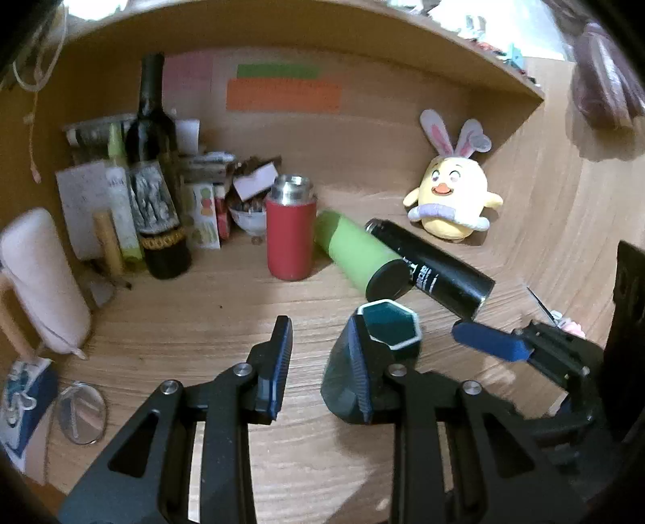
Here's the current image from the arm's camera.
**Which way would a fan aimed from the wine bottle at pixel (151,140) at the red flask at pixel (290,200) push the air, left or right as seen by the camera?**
Right.

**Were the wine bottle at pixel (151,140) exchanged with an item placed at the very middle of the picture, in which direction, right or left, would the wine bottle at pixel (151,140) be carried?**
Right.

